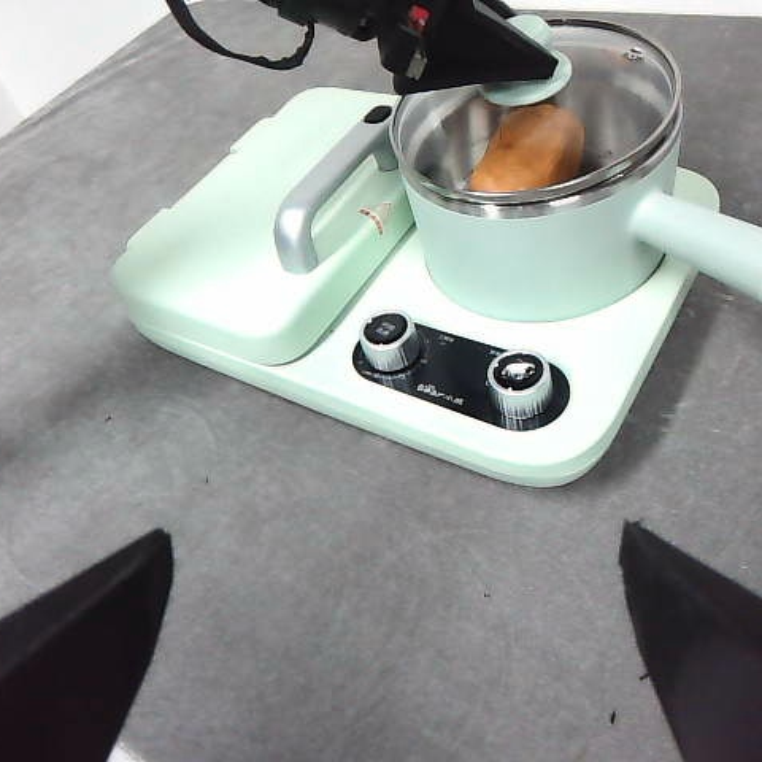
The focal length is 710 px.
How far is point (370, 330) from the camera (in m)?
0.42
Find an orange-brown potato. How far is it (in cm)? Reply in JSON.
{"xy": [535, 146], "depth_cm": 39.8}
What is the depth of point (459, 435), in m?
0.39
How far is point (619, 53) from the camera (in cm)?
41.1
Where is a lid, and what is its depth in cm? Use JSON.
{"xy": [624, 86], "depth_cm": 41.2}
